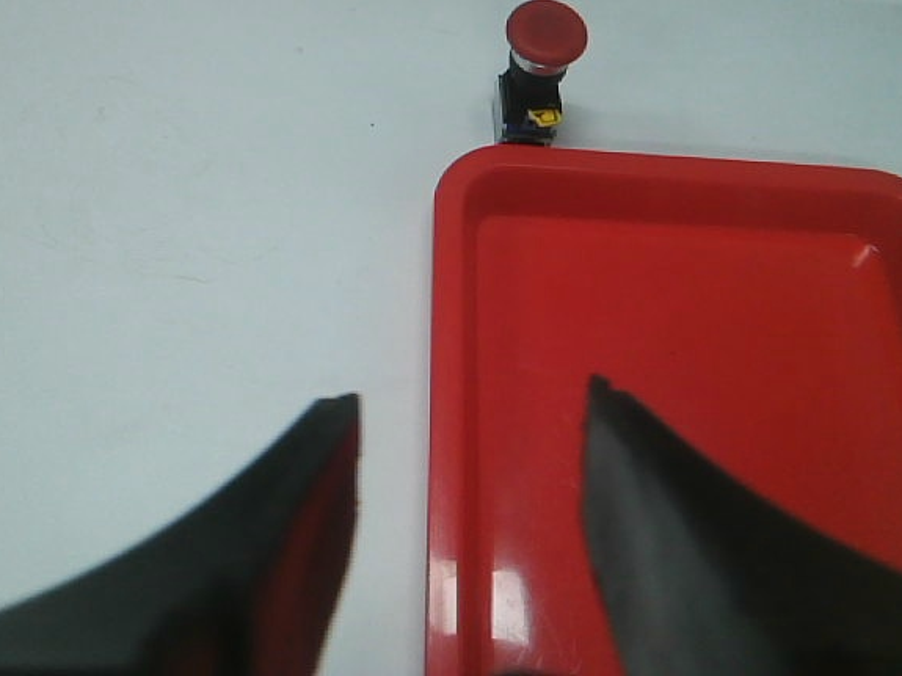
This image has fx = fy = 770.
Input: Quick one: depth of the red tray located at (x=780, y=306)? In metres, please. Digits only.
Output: 0.392
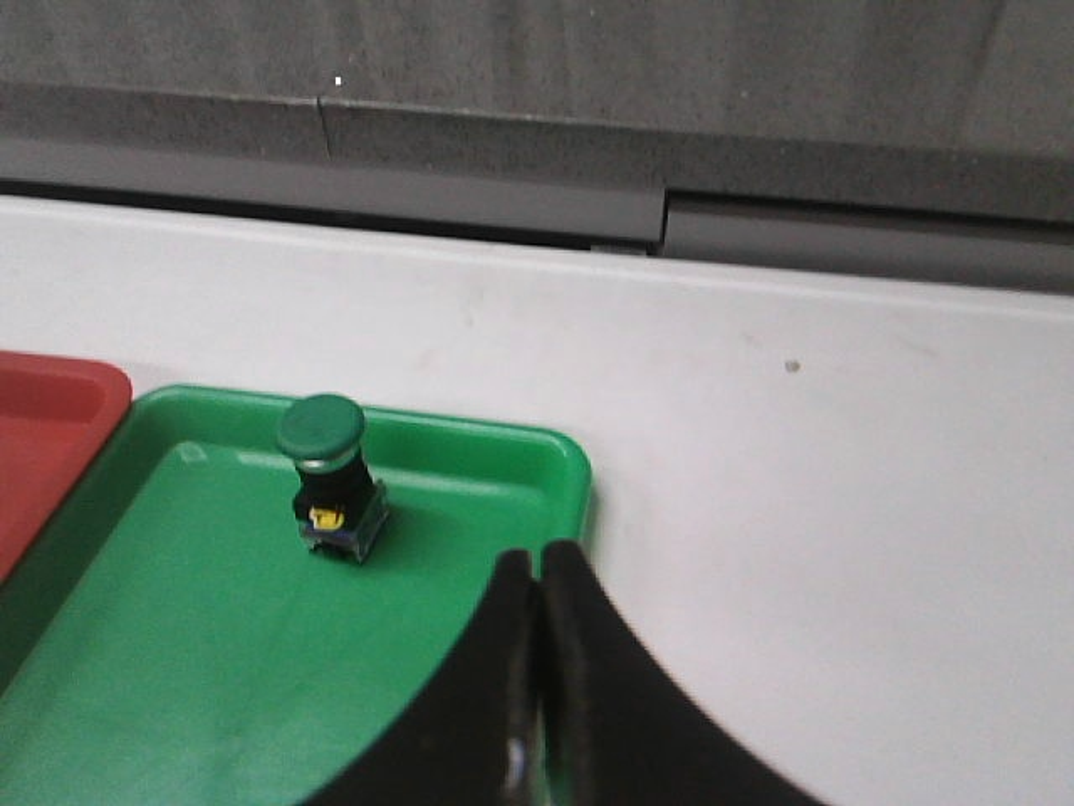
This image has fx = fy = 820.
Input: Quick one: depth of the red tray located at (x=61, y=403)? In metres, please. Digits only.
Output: 0.459
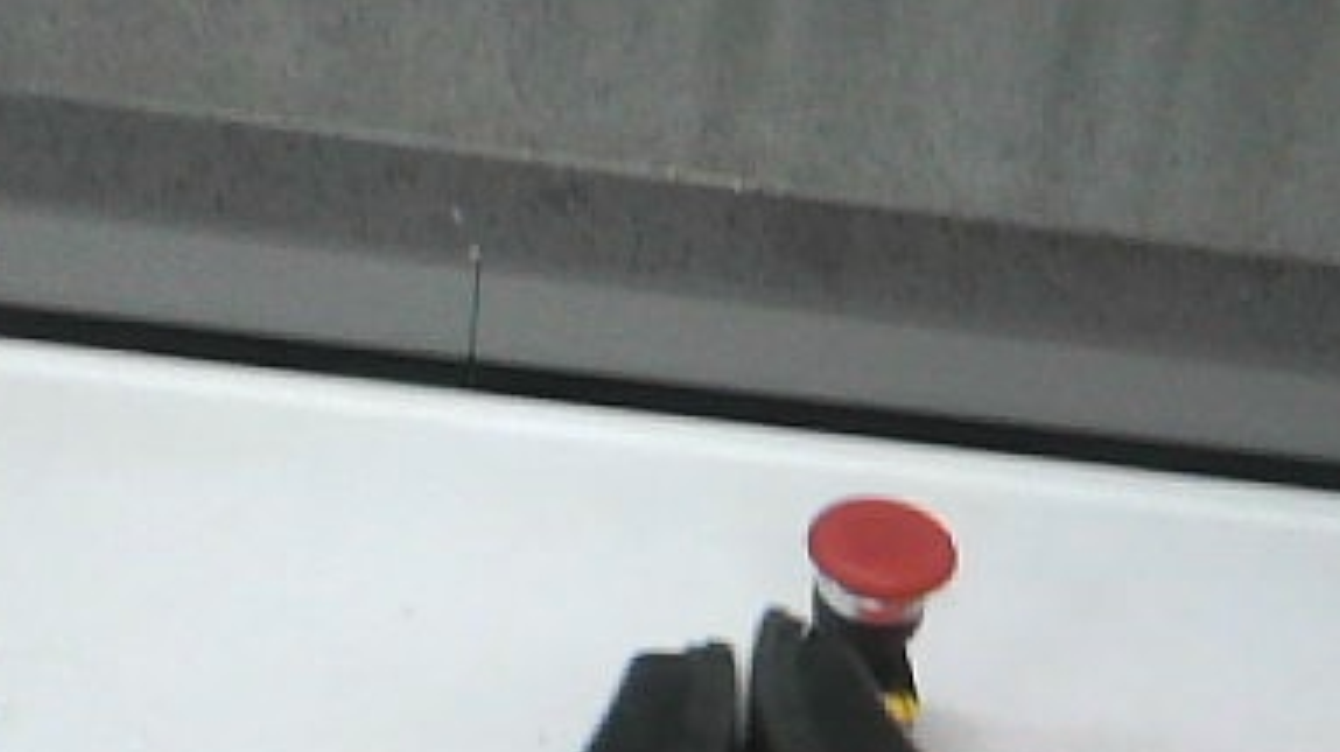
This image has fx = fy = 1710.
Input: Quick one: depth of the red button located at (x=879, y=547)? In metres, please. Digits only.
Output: 0.434
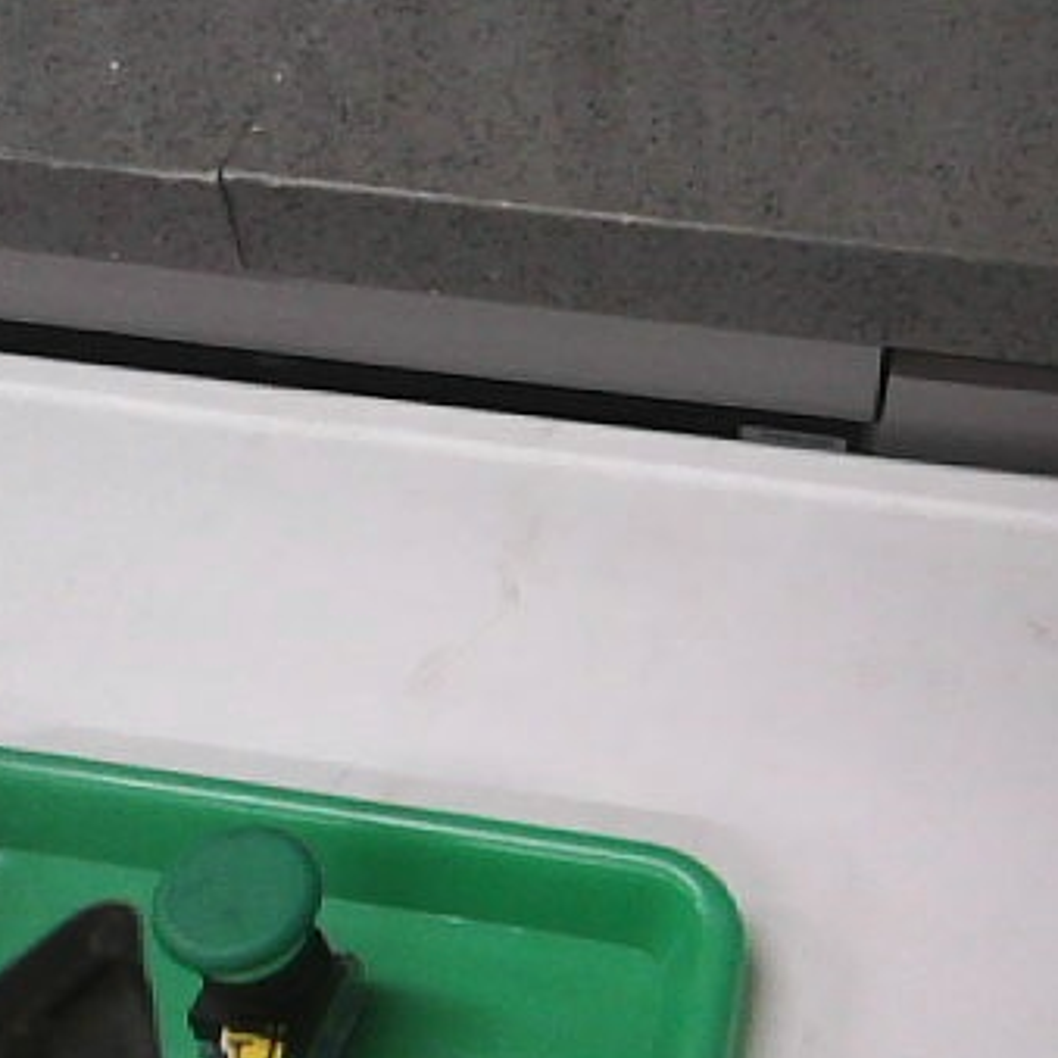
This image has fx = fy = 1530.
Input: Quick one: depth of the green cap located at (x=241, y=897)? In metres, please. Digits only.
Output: 0.353
